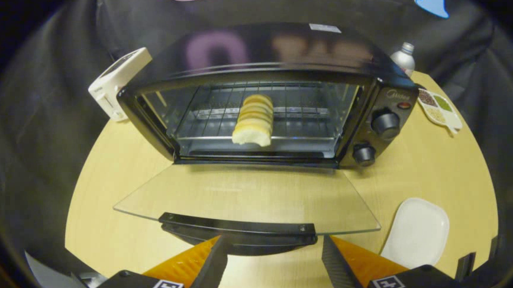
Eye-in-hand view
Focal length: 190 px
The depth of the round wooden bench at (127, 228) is 26.1 cm.
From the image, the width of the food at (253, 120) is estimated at 4.6 cm.
